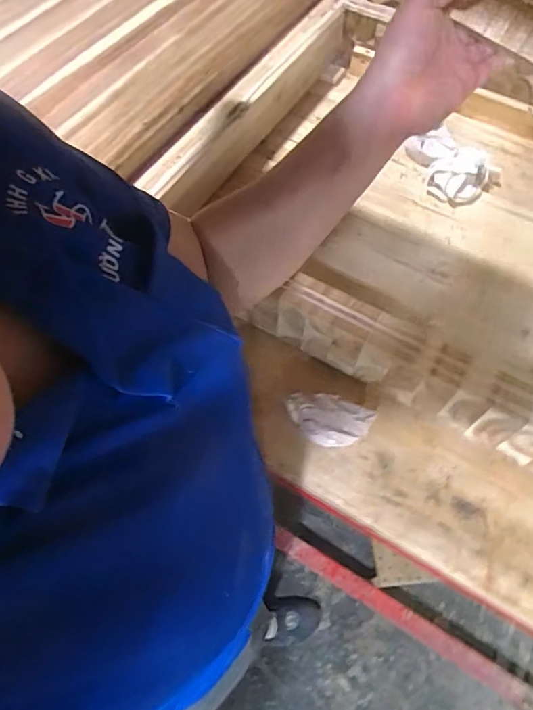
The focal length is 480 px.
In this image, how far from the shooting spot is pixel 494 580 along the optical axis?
0.55 meters

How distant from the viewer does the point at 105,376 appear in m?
0.22

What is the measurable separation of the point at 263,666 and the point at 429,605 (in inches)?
18.06

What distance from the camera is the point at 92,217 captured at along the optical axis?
262 mm

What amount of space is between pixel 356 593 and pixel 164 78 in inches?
46.88

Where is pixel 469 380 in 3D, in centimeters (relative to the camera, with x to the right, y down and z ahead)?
(23.3, 2.9, 55.5)

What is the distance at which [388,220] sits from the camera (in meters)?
0.81

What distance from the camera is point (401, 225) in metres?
0.81

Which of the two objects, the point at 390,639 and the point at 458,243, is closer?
the point at 458,243

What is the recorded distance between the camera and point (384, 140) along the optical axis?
0.34 meters

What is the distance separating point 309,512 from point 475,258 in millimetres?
875

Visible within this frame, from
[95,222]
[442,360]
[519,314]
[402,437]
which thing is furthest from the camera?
[519,314]

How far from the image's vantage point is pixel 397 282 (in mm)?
754

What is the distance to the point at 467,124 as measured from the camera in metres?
0.93

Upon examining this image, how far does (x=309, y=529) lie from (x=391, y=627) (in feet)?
1.02

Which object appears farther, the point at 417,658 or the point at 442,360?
the point at 417,658

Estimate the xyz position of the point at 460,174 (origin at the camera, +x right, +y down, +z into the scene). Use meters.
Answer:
(0.327, -0.305, 0.813)

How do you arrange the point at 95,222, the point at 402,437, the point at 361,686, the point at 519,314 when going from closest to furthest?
1. the point at 95,222
2. the point at 402,437
3. the point at 519,314
4. the point at 361,686

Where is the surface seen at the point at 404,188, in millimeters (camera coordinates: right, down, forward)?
(245, -296, 857)

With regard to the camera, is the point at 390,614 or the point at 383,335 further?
the point at 390,614

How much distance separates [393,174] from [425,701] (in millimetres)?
1221

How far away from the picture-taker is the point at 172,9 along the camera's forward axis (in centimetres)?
86.1

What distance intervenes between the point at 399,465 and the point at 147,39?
78.6 centimetres
